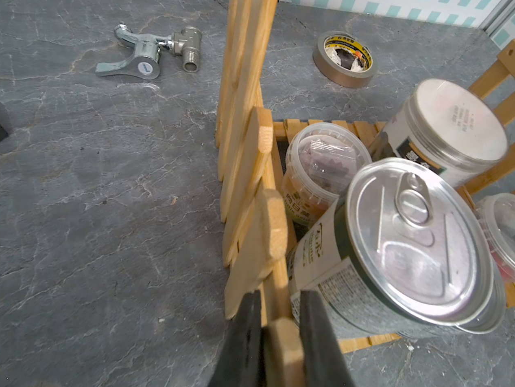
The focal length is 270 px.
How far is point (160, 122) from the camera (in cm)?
28.9
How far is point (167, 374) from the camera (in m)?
0.185
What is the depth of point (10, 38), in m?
0.294
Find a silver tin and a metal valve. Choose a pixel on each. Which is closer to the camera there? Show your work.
Silver tin: at (395, 258), depth ≈ 11.6 cm
Metal valve: at (140, 65), depth ≈ 29.8 cm
Comparison: 11.6 < 29.8
Closer: silver tin
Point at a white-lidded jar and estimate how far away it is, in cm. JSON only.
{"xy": [444, 131], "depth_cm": 20.7}
